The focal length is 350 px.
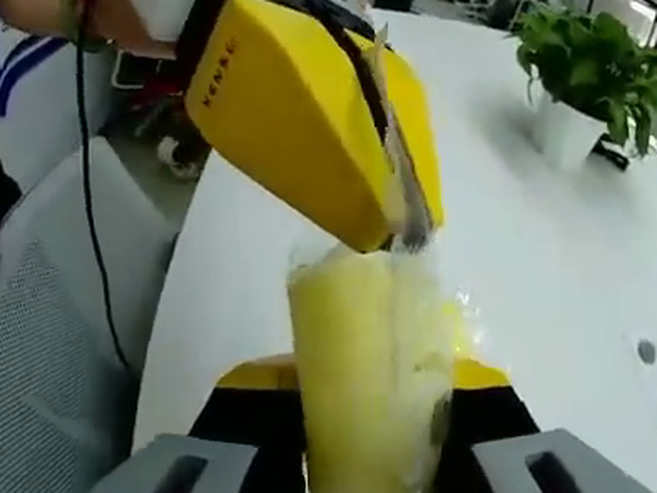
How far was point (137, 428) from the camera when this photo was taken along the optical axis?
268 millimetres

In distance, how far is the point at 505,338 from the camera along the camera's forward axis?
13.87 inches

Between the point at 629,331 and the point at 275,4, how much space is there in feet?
1.756

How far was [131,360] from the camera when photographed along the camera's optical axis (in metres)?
0.333

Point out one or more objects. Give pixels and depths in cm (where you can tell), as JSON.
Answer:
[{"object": "potted plant", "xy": [587, 74], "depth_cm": 40.0}, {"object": "mesh office chair", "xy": [45, 340]}, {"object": "yellow silicone block", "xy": [358, 323]}]

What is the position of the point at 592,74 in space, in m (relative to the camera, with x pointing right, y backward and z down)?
(0.425, -0.401, -0.268)

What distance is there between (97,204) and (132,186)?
0.207 feet

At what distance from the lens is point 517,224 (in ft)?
1.549

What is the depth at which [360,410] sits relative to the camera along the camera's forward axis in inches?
2.68

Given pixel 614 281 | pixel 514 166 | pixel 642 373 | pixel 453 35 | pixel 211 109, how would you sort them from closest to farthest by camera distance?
1. pixel 211 109
2. pixel 642 373
3. pixel 614 281
4. pixel 514 166
5. pixel 453 35

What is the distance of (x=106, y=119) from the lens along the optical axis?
184.8cm

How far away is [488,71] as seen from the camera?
93.4 cm

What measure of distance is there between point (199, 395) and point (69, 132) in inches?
74.93

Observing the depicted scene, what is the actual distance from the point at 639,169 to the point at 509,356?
73.4 cm

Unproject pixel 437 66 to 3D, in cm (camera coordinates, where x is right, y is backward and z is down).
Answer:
(31.3, -90.1, -52.6)

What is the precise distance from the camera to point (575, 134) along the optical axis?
52.5 centimetres

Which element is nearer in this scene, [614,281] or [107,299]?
[107,299]

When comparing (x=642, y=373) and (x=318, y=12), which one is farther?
(x=642, y=373)
